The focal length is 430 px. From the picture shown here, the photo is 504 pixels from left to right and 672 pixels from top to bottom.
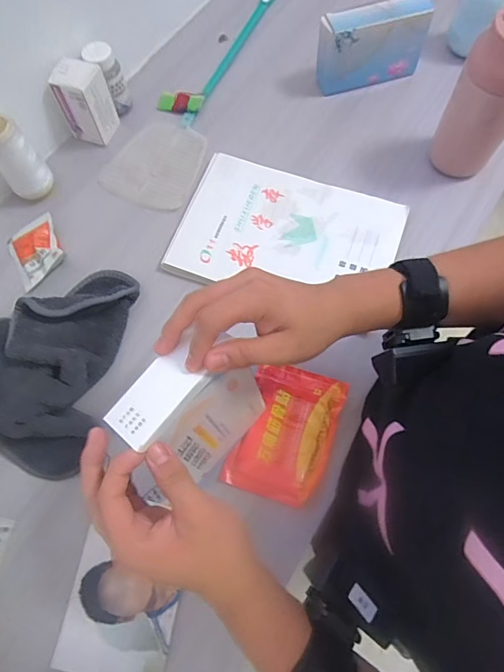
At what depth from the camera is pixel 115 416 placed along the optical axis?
309mm

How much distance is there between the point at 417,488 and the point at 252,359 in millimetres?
162

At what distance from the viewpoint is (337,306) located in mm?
318

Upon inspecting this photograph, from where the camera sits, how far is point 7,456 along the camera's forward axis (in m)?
0.45

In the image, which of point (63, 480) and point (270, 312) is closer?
point (270, 312)

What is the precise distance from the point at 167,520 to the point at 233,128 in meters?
0.51

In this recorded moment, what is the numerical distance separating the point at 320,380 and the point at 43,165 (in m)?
0.44

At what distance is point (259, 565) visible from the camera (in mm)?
295

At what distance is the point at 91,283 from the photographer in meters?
0.51

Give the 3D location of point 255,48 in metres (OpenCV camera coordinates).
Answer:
(0.005, -0.445, 0.659)

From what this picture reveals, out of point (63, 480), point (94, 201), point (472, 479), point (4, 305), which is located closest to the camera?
point (472, 479)

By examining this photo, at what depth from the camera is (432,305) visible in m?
0.32

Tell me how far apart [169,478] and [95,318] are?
0.26m

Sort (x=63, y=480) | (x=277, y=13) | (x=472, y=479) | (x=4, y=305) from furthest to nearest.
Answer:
(x=277, y=13) → (x=4, y=305) → (x=63, y=480) → (x=472, y=479)

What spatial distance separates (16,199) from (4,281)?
0.12 meters

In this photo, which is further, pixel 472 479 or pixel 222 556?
pixel 472 479

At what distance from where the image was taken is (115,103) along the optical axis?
581mm

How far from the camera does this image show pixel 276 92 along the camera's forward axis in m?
0.62

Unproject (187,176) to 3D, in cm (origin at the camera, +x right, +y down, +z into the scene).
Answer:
(-8.5, -21.2, 56.4)

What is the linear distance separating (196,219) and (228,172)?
8.5 cm

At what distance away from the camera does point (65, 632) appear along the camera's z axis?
1.273ft

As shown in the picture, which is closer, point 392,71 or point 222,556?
point 222,556

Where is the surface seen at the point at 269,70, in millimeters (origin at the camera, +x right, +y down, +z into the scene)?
(27, -401, 642)
